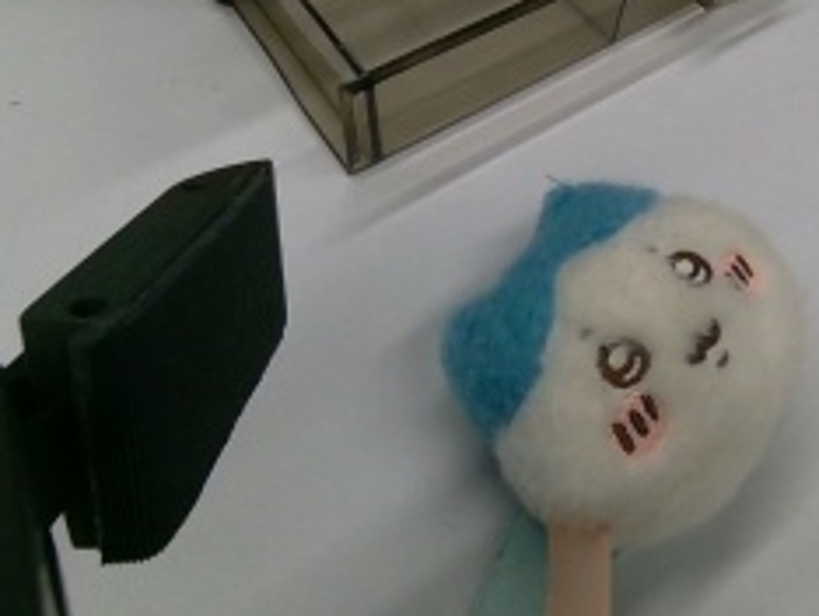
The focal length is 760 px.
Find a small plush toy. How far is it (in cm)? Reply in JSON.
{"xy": [621, 355], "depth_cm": 12.0}
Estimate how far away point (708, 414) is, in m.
0.117
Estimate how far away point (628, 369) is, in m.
0.119
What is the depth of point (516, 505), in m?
0.137
